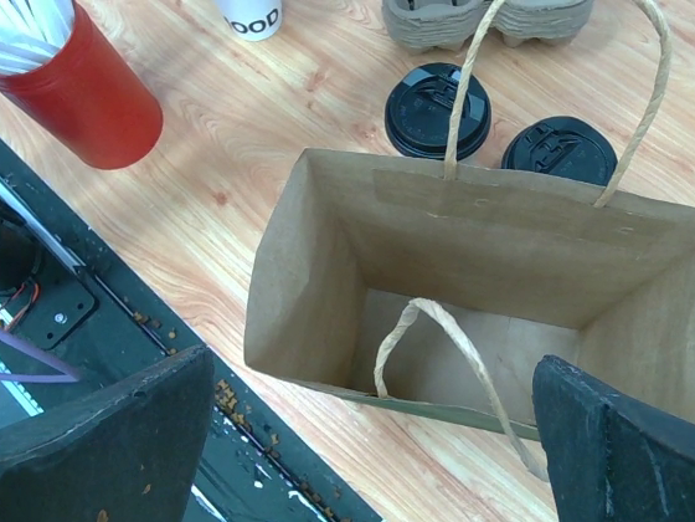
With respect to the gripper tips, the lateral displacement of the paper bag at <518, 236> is 8 cm to the right.
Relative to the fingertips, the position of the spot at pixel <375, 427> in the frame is lower.
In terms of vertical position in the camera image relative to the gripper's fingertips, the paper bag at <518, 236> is further up.
